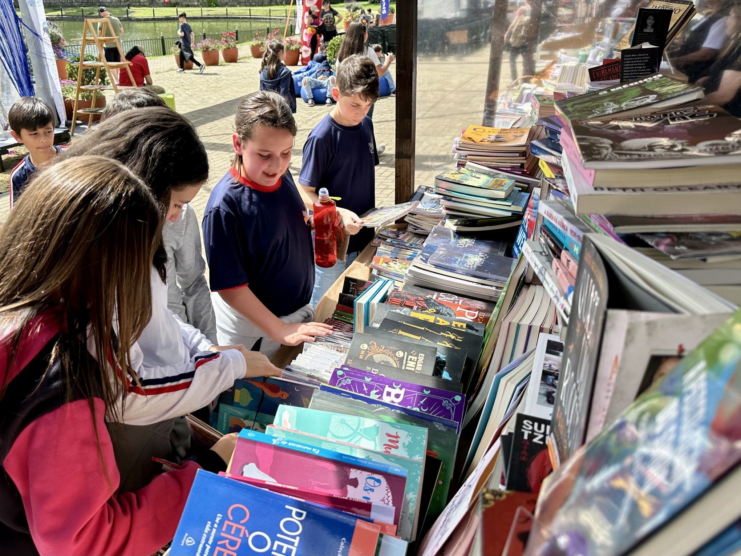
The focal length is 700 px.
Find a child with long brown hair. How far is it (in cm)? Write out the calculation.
Location: (260, 236)
Edge pixels: (258, 93), (267, 354)
Apparent size = sqrt((267 - 258)^2 + (354 - 93)^2) = 261 px
Real size ≈ 64.4 cm
Depth = focal length * real size / apparent size = 700 * 64.4 / 261 = 172.7 cm
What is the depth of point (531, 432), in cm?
90.1
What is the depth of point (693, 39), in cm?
154.9
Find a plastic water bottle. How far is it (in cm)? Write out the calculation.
Location: (324, 230)
Edge pixels: (324, 188), (325, 268)
Apparent size = sqrt((325 - 324)^2 + (268 - 188)^2) = 80 px
Real size ≈ 22.8 cm
Depth = focal length * real size / apparent size = 700 * 22.8 / 80 = 199.5 cm
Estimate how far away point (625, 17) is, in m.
2.17
